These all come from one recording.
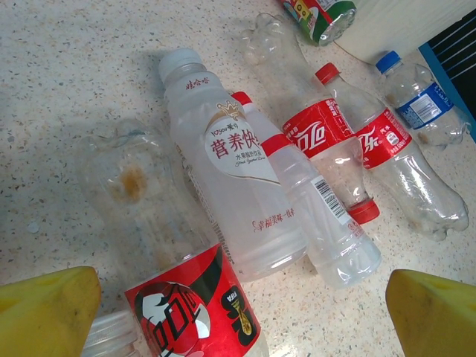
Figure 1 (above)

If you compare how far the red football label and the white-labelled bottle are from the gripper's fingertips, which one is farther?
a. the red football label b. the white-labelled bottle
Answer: b
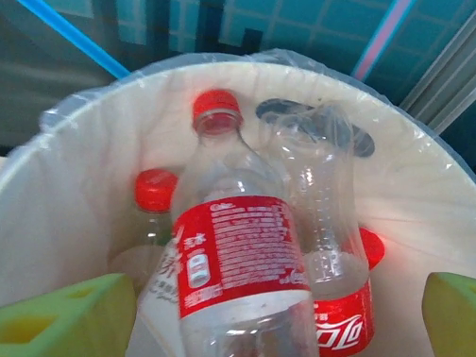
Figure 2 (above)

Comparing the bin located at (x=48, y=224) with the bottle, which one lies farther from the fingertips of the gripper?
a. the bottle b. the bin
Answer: b
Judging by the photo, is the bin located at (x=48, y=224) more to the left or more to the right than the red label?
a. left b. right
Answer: a
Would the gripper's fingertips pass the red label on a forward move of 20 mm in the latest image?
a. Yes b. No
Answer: b
